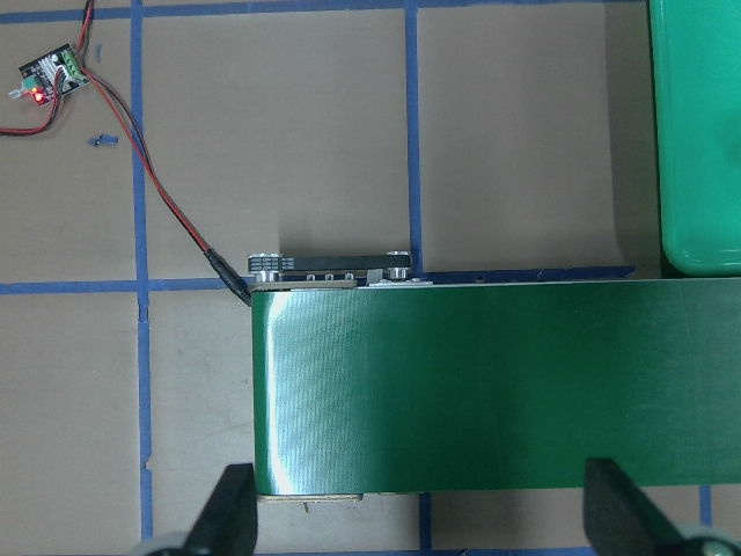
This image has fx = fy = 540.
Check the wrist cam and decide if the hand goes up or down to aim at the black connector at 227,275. up
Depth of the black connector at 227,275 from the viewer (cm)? roughly 46.0 centimetres
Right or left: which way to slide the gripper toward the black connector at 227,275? left
